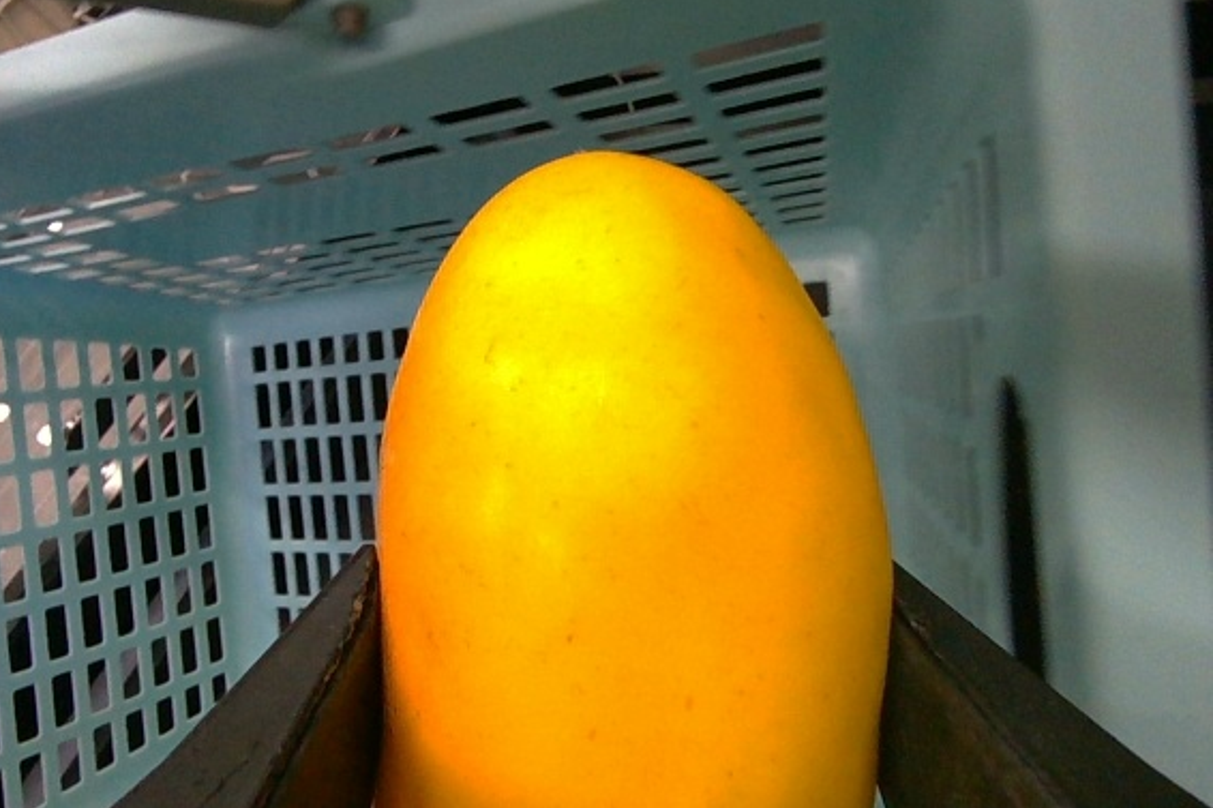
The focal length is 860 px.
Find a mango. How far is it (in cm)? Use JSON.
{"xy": [624, 494], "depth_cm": 7.1}
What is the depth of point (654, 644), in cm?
7.0
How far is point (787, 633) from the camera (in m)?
0.072
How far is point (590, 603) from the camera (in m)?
0.070
